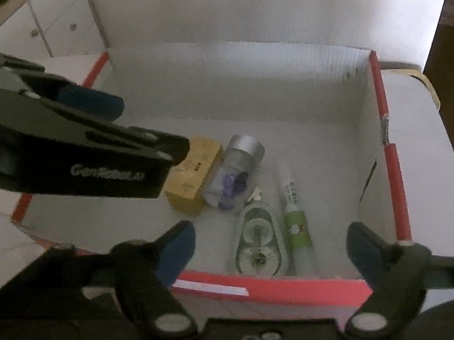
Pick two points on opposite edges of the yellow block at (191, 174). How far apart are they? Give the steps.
Actual size ≈ 7.7 cm
Edges: (179, 210), (205, 138)
Size in pixels = √((205 - 179)² + (210 - 138)²) = 77 px
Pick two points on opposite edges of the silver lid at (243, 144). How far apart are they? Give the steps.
Actual size ≈ 3.6 cm
Edges: (231, 138), (263, 154)
Size in pixels = √((263 - 231)² + (154 - 138)²) = 36 px
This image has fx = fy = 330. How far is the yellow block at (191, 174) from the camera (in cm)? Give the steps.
Distance from the camera = focal length × actual size / size in pixels = 330 × 7.7 / 77 = 33.0 cm
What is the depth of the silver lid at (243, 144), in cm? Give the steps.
Distance from the camera = focal length × actual size / size in pixels = 330 × 3.6 / 36 = 33.0 cm
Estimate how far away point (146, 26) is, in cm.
117.1
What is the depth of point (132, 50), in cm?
31.8
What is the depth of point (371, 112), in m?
0.289
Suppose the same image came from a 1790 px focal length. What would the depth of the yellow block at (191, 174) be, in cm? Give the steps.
Distance from the camera = focal length × actual size / size in pixels = 1790 × 7.7 / 77 = 179.0 cm
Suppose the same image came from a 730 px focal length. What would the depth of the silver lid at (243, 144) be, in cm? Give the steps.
Distance from the camera = focal length × actual size / size in pixels = 730 × 3.6 / 36 = 73.0 cm
